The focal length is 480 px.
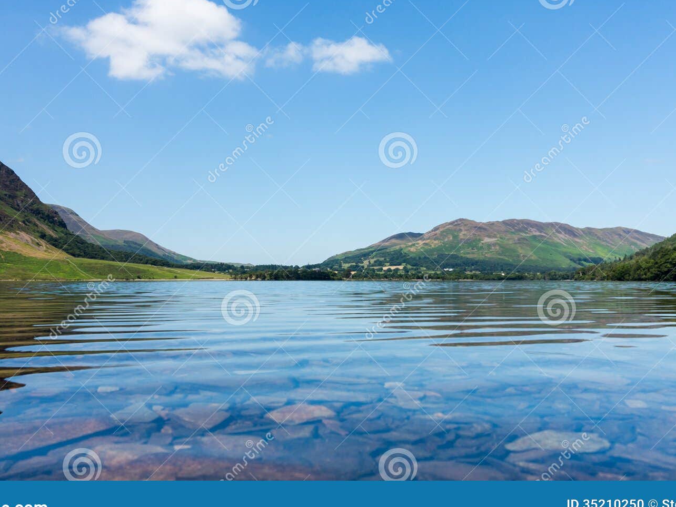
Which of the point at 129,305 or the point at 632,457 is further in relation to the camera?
the point at 129,305

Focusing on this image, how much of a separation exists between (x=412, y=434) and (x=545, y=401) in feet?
16.9

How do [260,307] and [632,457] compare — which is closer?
[632,457]

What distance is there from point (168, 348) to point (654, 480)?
20.2 meters

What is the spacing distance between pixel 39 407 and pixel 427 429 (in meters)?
10.3

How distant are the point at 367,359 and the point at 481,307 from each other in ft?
114

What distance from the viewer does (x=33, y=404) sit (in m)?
13.0

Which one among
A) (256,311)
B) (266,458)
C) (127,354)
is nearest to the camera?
(266,458)

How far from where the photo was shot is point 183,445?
1028 cm

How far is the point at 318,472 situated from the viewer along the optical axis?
9199 mm

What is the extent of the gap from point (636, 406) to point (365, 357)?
10.5 m

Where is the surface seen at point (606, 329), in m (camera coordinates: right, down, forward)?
(17.36, 4.95, 31.63)

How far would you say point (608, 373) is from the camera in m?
17.8

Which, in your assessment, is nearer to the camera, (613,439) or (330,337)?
(613,439)

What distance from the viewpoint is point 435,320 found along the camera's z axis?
3775 cm

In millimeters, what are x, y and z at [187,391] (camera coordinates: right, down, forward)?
(-4717, 4325, 14746)

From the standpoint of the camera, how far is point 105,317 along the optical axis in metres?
39.4

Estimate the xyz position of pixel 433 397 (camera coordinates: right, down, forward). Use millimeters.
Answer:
(2814, 4266, 14318)

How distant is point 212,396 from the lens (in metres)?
14.4

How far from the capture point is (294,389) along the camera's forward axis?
50.1 feet

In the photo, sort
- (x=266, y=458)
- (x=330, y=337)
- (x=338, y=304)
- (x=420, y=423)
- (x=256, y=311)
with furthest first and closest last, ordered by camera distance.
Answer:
(x=338, y=304)
(x=256, y=311)
(x=330, y=337)
(x=420, y=423)
(x=266, y=458)

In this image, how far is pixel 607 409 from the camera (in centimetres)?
1335
